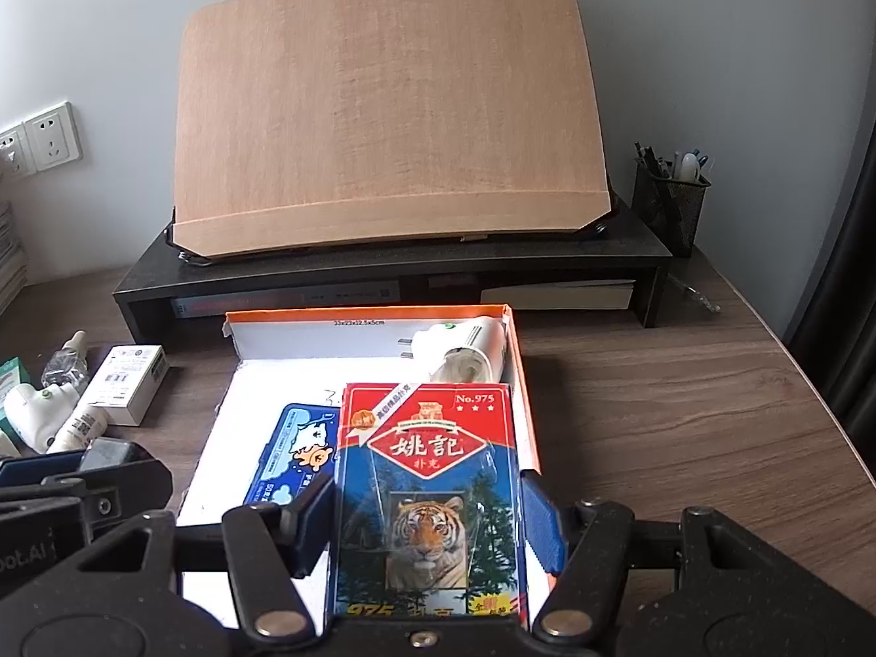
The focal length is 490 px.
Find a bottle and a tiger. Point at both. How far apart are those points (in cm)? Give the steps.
Bottle: pixel (65, 368), depth ≈ 37.0 cm
Tiger: pixel (426, 554), depth ≈ 12.0 cm
Offset in the image plane ≈ 33.8 cm
Depth offset = 37.0 − 12.0 = 25.0 cm
Total distance = √(offset in the image plane² + depth offset²) = √(33.8² + 25.0²) = 42.0 cm
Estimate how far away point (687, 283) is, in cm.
47.1
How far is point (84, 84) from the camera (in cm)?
41.6
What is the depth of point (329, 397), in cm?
36.2
